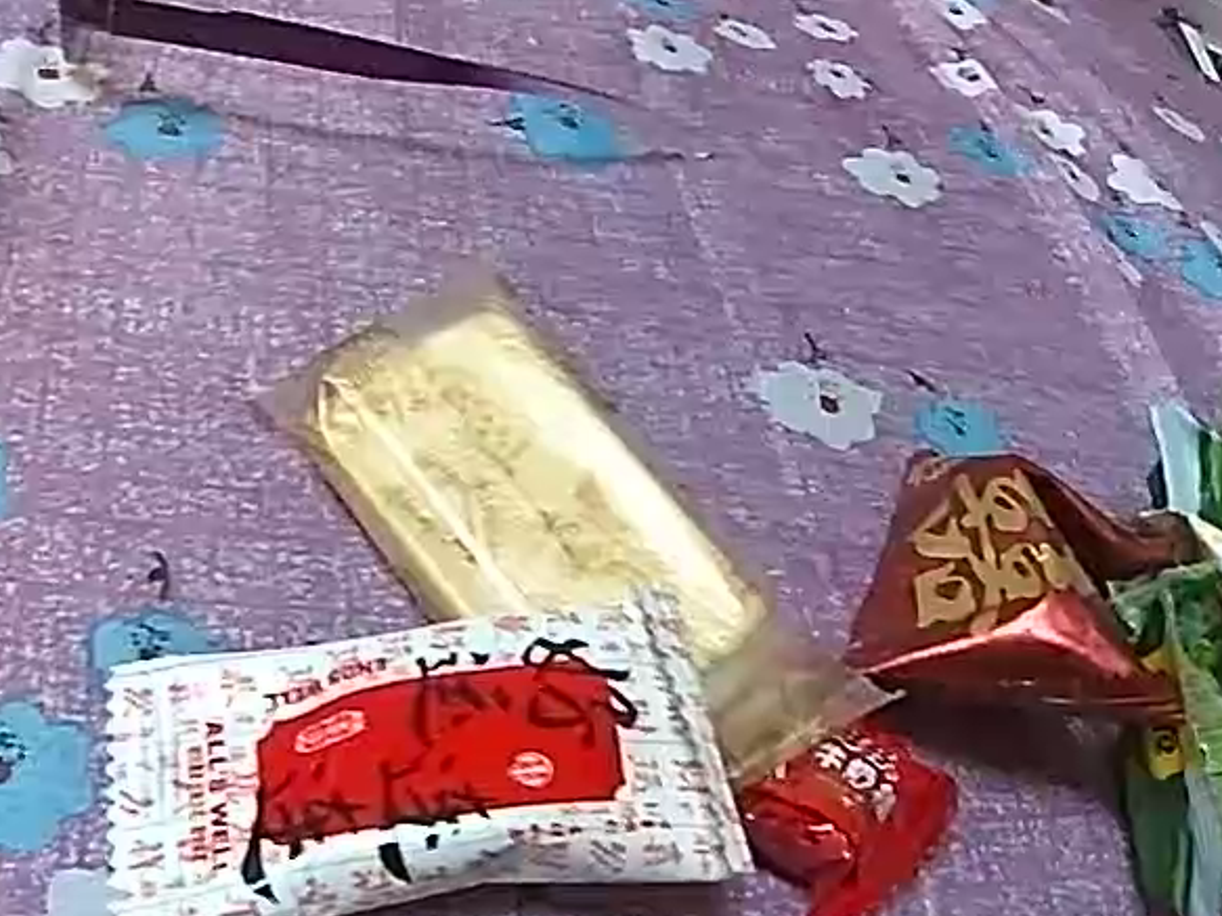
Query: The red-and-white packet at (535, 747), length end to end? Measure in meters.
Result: It's about 0.072 m long.
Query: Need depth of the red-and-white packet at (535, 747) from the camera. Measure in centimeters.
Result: 14.7 cm, roughly.
